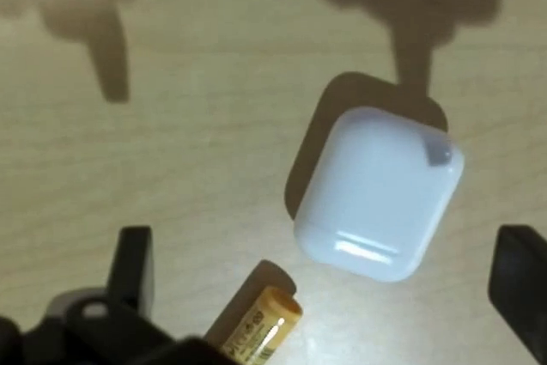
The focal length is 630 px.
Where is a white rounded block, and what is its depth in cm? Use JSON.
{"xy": [389, 168], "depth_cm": 19.9}
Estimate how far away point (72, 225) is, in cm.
22.8
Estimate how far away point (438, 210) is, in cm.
20.3
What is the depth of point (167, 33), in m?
0.209
